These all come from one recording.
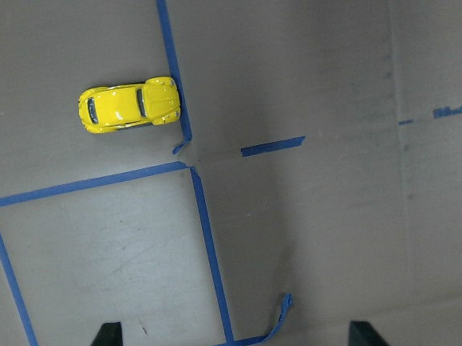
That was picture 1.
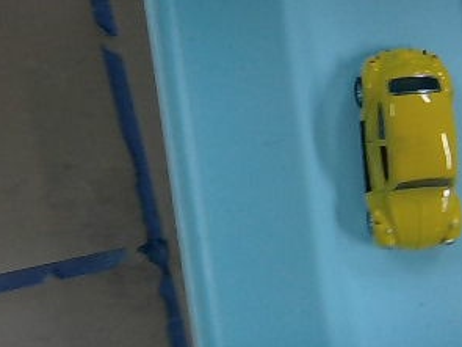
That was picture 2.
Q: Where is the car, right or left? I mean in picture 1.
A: left
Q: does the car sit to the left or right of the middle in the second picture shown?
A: right
